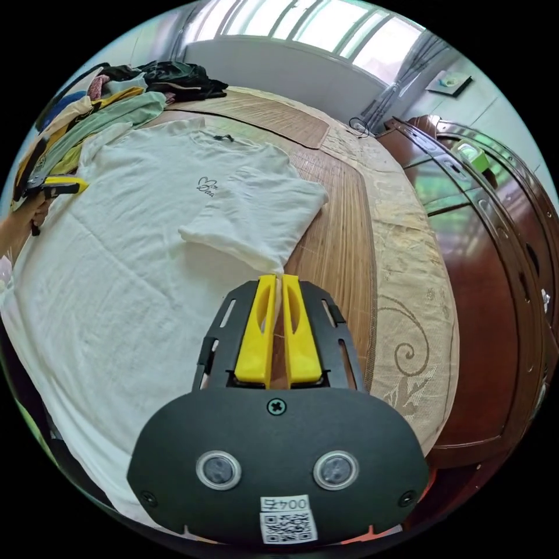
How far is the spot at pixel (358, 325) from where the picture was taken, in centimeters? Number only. 22.4
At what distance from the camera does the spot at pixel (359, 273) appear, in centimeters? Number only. 26.4
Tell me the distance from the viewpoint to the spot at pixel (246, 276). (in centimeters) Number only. 19.8
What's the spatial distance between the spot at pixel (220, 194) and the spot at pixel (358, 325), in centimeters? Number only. 29.5
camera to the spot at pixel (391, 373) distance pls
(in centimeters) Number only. 19.5
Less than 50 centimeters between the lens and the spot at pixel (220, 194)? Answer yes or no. Yes
